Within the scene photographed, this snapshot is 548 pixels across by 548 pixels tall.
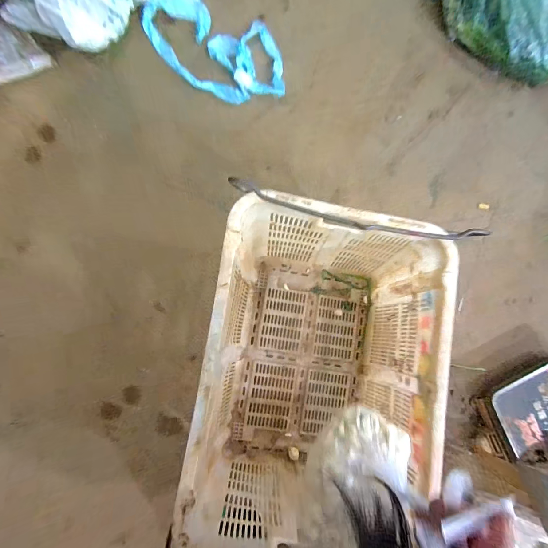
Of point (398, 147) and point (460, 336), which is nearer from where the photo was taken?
point (460, 336)

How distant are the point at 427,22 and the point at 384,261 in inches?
35.62

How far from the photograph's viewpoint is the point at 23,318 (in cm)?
88.0

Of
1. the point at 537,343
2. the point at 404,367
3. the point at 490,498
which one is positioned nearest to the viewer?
the point at 404,367

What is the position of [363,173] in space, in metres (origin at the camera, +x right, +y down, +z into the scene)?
(0.305, -0.330, 1.013)

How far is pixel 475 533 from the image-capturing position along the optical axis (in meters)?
0.256

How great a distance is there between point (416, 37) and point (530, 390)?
3.903 feet

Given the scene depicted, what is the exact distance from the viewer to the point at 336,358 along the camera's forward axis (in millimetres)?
882

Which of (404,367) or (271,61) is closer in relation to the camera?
(404,367)

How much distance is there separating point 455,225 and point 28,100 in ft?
4.397

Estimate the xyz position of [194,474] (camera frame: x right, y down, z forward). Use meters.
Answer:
(-0.135, 0.348, 0.500)

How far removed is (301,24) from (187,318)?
103.0 centimetres

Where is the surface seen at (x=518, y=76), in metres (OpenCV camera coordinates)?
(0.840, -0.665, 1.012)

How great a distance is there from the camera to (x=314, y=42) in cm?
105.3

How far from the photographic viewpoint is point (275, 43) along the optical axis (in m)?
1.049

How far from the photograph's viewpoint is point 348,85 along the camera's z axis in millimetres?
1016

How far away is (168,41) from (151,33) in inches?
2.33

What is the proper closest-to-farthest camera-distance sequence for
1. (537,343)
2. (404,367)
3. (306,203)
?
(306,203) < (404,367) < (537,343)

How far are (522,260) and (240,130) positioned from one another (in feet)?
3.405

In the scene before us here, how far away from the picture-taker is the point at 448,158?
3.373 ft

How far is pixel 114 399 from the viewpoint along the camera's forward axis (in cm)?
83.5

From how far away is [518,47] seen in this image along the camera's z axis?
3.187 feet

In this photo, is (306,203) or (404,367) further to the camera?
(404,367)
